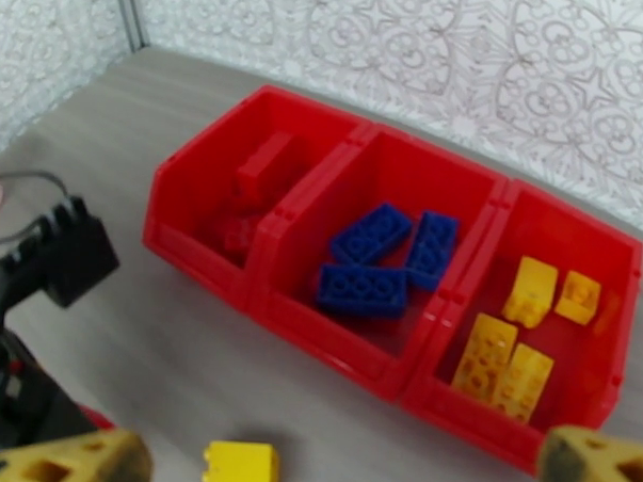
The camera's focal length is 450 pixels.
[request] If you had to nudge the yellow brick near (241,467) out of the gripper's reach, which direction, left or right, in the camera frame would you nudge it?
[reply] left
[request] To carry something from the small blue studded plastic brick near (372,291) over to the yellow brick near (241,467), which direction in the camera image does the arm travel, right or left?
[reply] left
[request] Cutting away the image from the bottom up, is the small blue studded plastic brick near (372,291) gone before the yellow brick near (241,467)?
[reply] no
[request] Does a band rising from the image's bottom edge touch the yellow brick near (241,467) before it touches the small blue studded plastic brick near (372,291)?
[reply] yes
